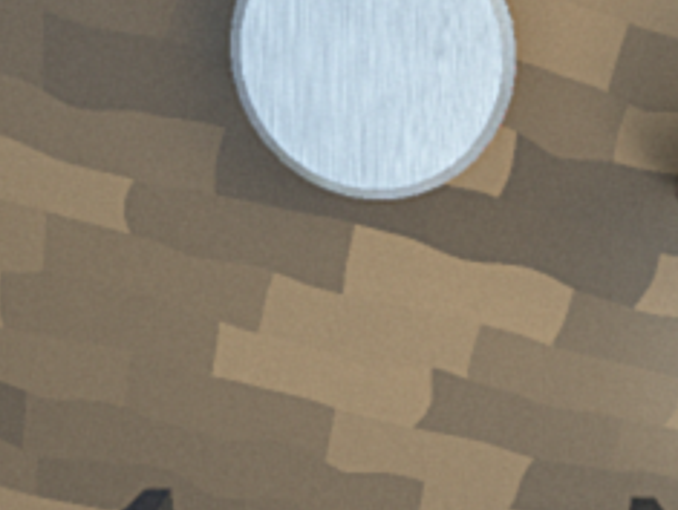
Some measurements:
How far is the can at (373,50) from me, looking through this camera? Roughly 10.9 in
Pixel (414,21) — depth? Roughly 10.8 in
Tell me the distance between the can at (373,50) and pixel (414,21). Roughly 0.6 in
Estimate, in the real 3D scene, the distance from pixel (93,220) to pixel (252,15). Roughly 4.2 in
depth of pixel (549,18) Roughly 11.8 in
